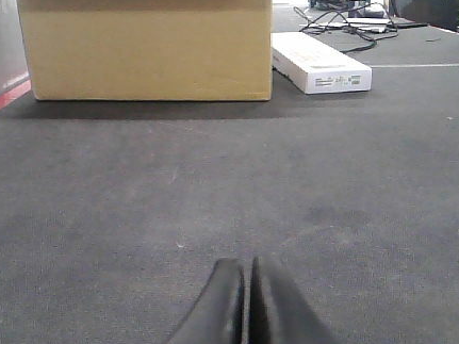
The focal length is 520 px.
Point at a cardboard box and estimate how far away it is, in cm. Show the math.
Position in the image: (166, 32)
Edge pixels: (22, 31), (269, 31)
Size in pixels = 269 − 22 = 247 px
True size ≈ 44.0 cm
Depth = focal length × true size / size in pixels = 520 × 44.0 / 247 = 92.6 cm
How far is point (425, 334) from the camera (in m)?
0.38
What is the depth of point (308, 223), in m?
0.54
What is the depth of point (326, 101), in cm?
100.2
